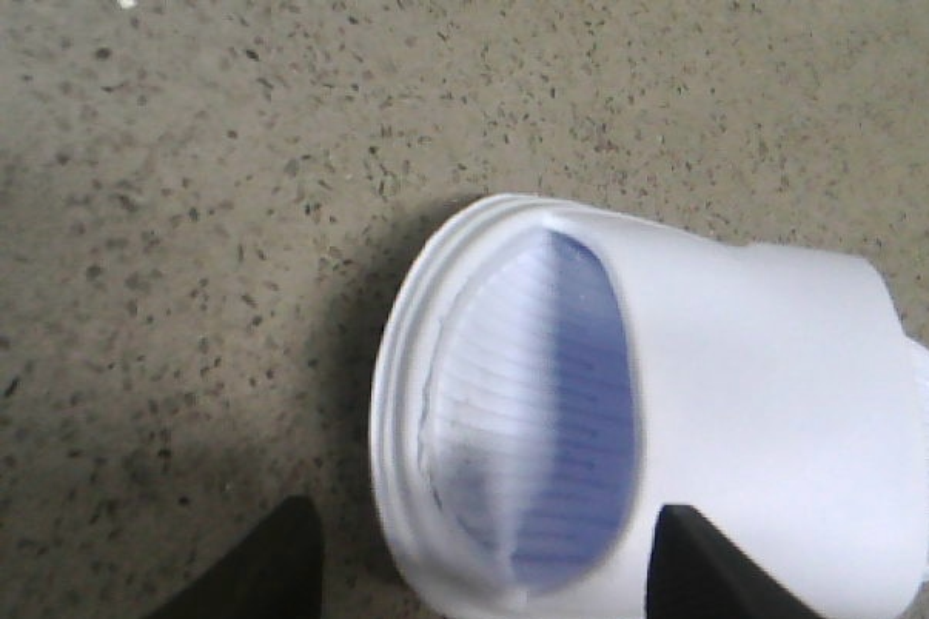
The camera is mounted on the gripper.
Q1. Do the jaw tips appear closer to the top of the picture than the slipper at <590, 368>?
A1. no

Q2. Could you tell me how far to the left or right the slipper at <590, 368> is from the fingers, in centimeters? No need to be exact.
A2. 2 right

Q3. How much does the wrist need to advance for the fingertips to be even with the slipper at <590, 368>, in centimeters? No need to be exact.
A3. 5

